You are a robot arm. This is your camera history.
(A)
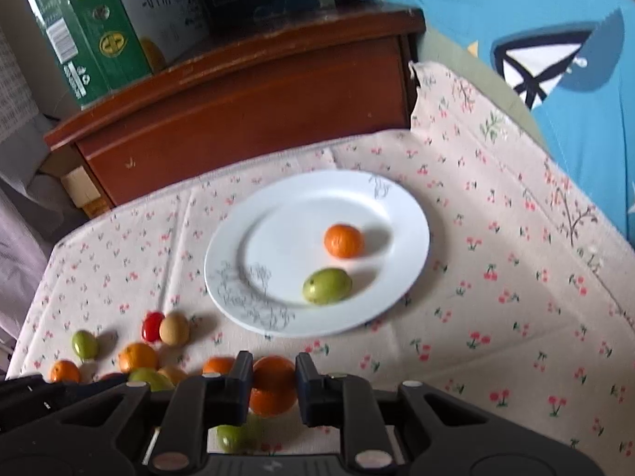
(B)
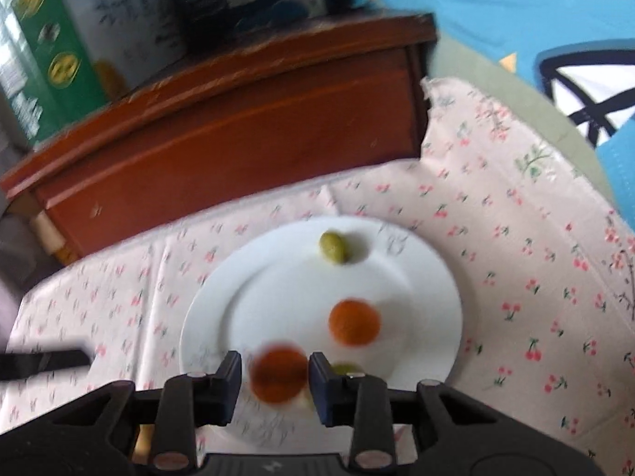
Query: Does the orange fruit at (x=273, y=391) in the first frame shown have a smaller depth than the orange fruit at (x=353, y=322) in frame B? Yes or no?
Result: yes
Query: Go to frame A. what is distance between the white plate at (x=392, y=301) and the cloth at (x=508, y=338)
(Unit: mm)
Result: approx. 92mm
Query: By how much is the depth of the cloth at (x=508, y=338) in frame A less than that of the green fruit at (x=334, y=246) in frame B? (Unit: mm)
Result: 68mm
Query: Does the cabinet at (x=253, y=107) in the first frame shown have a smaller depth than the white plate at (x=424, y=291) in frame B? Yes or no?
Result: no
